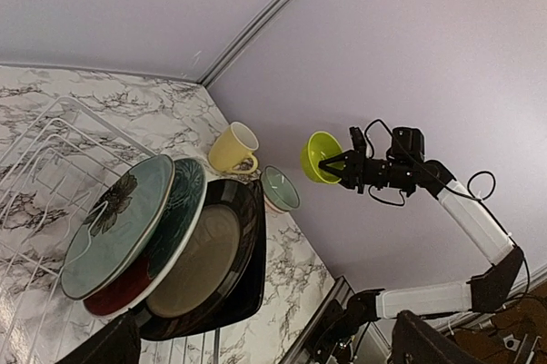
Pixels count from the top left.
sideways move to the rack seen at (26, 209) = 32.1cm left
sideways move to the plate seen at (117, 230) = 14.4cm left
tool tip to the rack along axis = 21.8cm
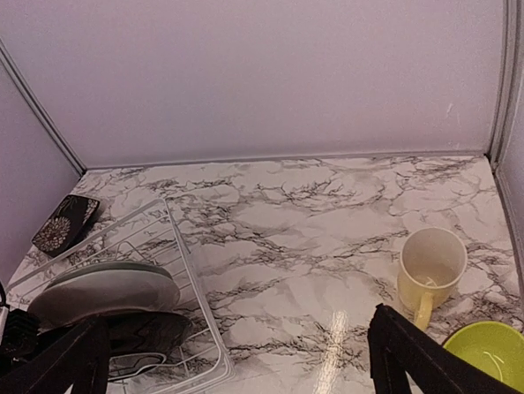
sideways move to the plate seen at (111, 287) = 13.4cm left
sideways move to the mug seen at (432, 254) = 24.6cm right
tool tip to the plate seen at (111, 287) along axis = 15.7cm
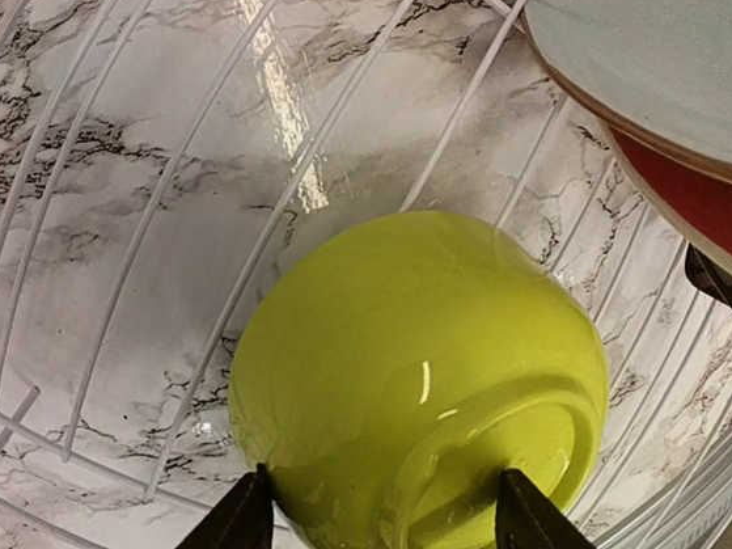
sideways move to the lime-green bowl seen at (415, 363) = 0.6cm right
